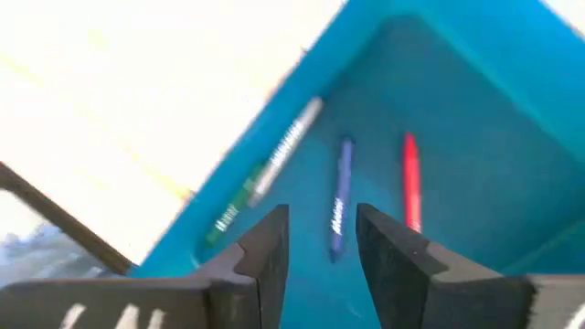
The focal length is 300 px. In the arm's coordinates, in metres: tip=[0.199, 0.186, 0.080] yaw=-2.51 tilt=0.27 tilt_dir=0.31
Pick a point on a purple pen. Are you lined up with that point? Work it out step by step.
Purple pen: at (344, 178)
Spot straight below the gripper: (349, 160)
Error right in the picture ~ -0.003 m
Error up in the picture ~ -0.013 m
Picture right, in the arm's axes = (cos(yaw), sin(yaw)) = (cos(-2.51), sin(-2.51)) = (-0.807, -0.590)
Picture up, in the arm's axes = (-sin(yaw), cos(yaw)) = (0.590, -0.807)
Move = error right * picture right + error up * picture up = -0.003 * (-0.807, -0.590) + (-0.013) * (0.590, -0.807) = (-0.005, 0.012) m
New position = tip + move = (0.199, 0.186) + (-0.005, 0.012) = (0.194, 0.198) m
Distance to move = sqrt((-0.005)**2 + 0.012**2) = 0.013 m
Lined up (within 0.02 m)? 0.013 < 0.02, so yes
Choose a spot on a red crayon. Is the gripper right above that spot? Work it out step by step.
Red crayon: at (411, 177)
Spot straight below the gripper: (349, 160)
Error right in the picture ~ 0.038 m
Error up in the picture ~ -0.009 m
Picture right, in the arm's axes = (cos(yaw), sin(yaw)) = (cos(-2.51), sin(-2.51)) = (-0.807, -0.590)
Picture up, in the arm's axes = (-sin(yaw), cos(yaw)) = (0.590, -0.807)
Move = error right * picture right + error up * picture up = 0.038 * (-0.807, -0.590) + (-0.009) * (0.590, -0.807) = (-0.036, -0.015) m
New position = tip + move = (0.199, 0.186) + (-0.036, -0.015) = (0.163, 0.171) m
Distance to move = sqrt((-0.036)**2 + (-0.015)**2) = 0.039 m
Lined up (within 0.02 m)? 0.039 >= 0.02, so no
